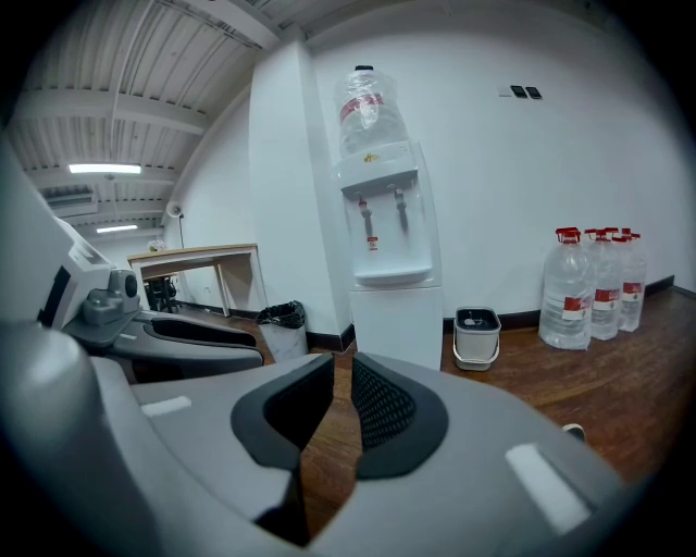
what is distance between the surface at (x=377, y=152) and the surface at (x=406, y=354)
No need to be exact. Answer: 65 cm
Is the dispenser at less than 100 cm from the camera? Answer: Yes
